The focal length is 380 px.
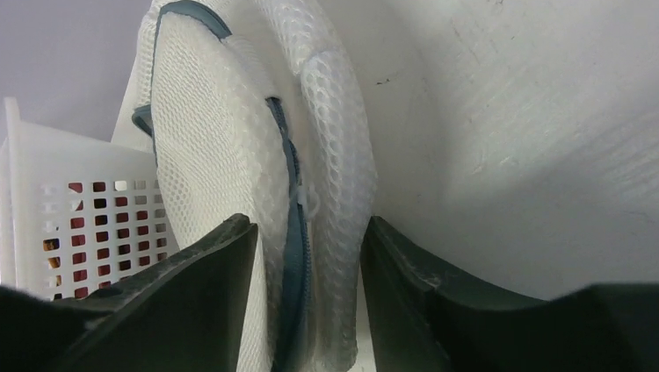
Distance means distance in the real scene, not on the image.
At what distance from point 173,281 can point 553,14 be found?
0.118 metres

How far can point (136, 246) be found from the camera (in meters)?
0.249

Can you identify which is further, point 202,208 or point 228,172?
point 202,208

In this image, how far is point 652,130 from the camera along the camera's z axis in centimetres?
9.2

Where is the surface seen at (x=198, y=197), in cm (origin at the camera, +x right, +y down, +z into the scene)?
(-6.8, 0.6, 19.4)

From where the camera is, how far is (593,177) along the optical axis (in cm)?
10.0

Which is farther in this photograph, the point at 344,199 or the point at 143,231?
the point at 143,231

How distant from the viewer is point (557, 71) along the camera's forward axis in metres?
0.105

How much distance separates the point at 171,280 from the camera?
80 millimetres

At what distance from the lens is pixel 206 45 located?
138mm

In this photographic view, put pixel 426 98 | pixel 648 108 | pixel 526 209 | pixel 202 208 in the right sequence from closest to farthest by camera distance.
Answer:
pixel 648 108 → pixel 526 209 → pixel 426 98 → pixel 202 208

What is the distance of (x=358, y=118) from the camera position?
0.386 ft

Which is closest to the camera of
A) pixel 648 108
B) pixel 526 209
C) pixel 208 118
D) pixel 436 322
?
pixel 436 322

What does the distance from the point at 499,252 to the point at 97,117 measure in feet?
1.522

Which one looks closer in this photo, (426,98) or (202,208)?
(426,98)

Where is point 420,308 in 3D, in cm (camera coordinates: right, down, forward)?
(1.7, 2.3, 7.3)

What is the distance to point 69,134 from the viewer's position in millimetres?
218

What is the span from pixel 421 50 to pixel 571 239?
0.252 ft

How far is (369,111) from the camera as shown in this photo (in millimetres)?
154

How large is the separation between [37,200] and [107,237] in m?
0.047

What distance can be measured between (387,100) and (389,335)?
86mm

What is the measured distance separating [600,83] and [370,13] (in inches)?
3.38

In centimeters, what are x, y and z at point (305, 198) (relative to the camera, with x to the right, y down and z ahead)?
(-0.8, 0.4, 12.2)
